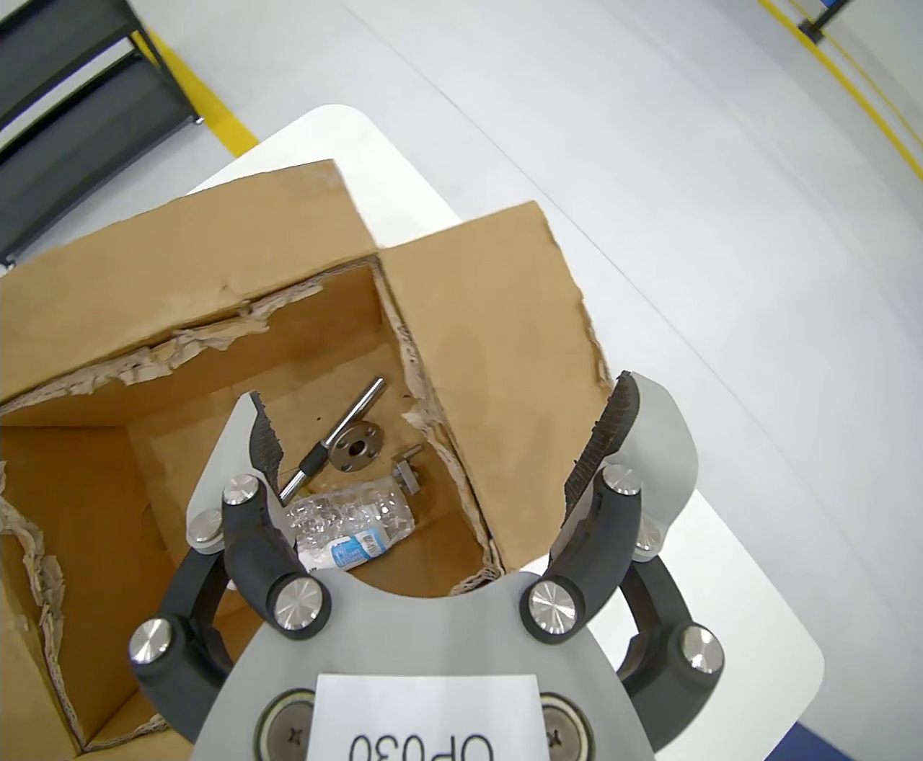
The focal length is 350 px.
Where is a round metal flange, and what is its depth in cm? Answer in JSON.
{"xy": [357, 444], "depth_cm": 35.5}
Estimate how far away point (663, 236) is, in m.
1.099
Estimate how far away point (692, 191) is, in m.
1.128
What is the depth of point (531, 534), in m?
0.218
